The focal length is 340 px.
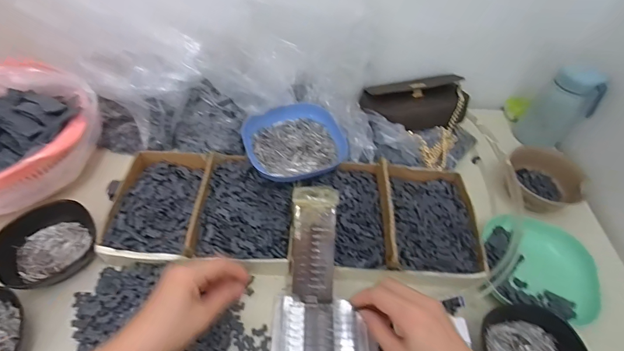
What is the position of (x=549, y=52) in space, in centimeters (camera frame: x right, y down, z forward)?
(43.1, -22.3, 63.1)

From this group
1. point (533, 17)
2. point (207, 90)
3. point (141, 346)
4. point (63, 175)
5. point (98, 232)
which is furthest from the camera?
point (533, 17)

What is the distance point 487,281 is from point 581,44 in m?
0.461

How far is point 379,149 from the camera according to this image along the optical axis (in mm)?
568

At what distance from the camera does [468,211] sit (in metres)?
0.480

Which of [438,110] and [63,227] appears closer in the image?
[63,227]

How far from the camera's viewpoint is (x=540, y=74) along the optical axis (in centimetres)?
63.6

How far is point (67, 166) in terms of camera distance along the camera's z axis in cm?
45.7

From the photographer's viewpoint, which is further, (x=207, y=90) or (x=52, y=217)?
(x=207, y=90)

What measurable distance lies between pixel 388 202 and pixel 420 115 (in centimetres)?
20.3

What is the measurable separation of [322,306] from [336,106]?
0.317 m

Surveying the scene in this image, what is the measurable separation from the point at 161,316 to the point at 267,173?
0.232m

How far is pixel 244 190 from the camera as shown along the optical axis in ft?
1.605

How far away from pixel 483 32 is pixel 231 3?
0.577 m

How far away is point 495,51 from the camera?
712mm

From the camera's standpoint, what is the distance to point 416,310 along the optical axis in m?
0.300

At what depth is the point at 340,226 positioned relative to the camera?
1.539 ft

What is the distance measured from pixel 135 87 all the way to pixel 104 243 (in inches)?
8.15

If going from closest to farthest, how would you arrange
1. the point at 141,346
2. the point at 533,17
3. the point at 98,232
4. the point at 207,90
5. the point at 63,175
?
the point at 141,346, the point at 98,232, the point at 63,175, the point at 207,90, the point at 533,17

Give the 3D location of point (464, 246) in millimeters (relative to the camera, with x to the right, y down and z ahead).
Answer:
(199, 94, 452)

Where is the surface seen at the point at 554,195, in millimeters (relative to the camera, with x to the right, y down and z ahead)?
(372, 31, 531)

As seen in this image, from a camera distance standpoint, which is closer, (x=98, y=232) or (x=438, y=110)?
(x=98, y=232)

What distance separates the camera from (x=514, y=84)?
0.675m
